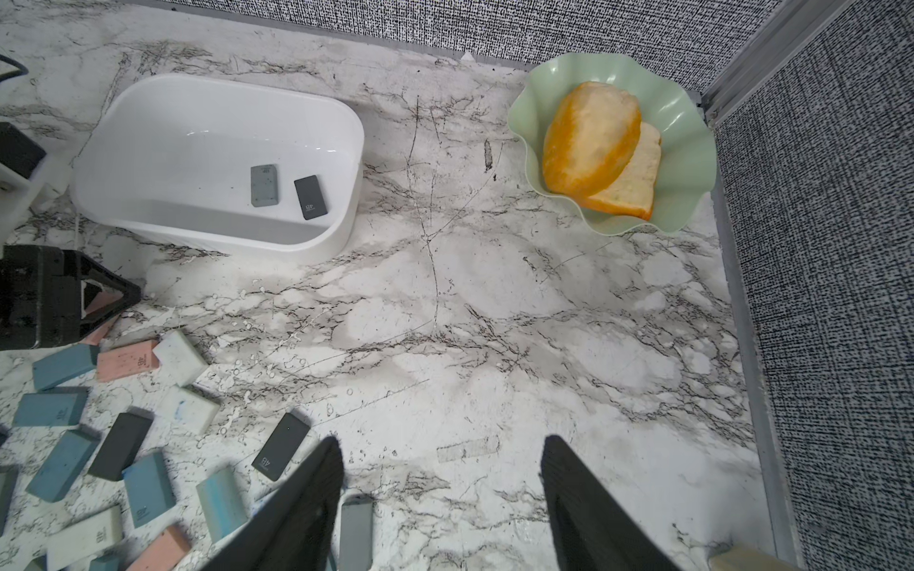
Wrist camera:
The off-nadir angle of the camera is 20°.
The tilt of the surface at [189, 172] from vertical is 87°.
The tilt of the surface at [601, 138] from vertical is 68°.
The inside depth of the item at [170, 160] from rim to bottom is 64 mm.
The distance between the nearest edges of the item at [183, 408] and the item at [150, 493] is 23 mm.
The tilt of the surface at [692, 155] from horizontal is 39°.
